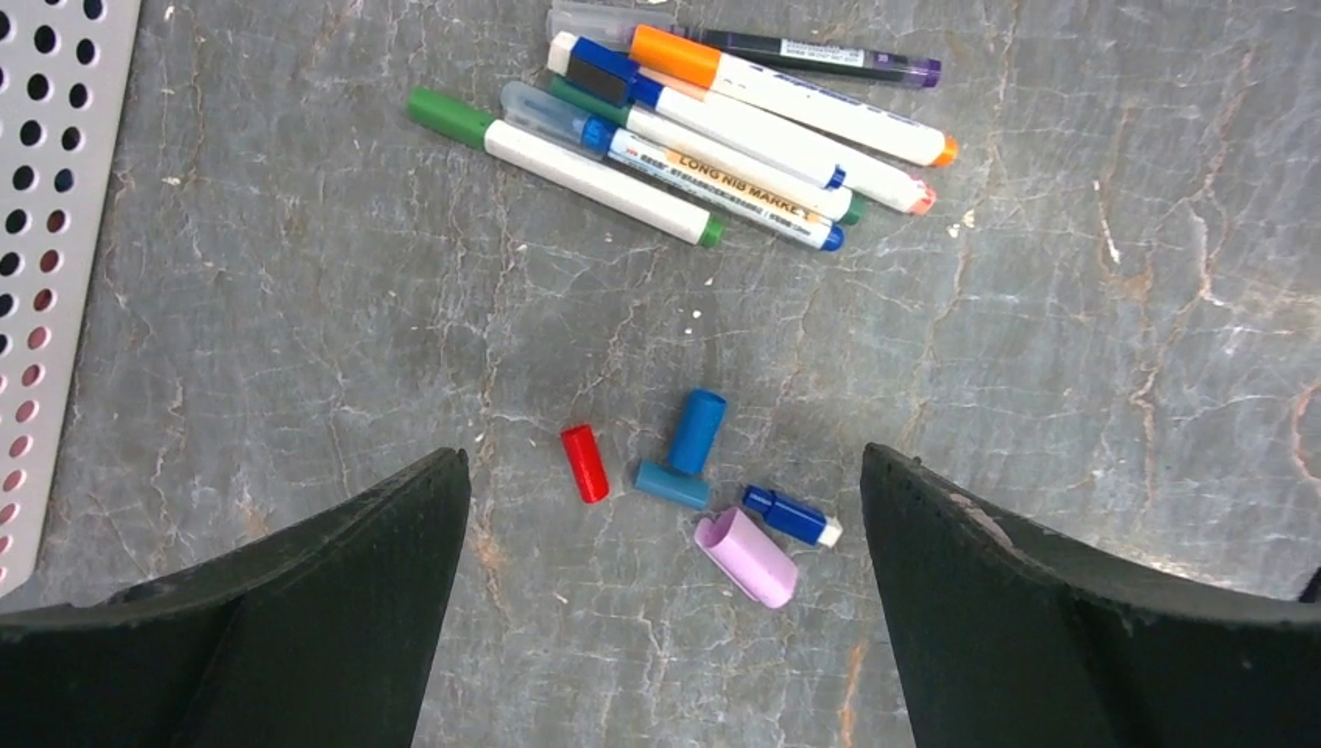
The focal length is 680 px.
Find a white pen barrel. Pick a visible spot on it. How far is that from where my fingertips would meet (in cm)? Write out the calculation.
Where the fingertips would meet: pixel (662, 460), depth ≈ 14.9 cm
White pen barrel: pixel (516, 147), depth ≈ 24.2 cm
Ahead = object depth - fingertip depth = 24.2 - 14.9 = 9.3 cm
Right of the fingertips ≈ -5.4 cm
Down from the fingertips ≈ -10.1 cm
Straight-line distance = √(ahead² + right² + down²) = √(9.3² + (-5.4)² + (-10.1)²) = 14.8 cm
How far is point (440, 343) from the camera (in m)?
0.268
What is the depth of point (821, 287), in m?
0.263
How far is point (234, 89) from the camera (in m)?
0.248
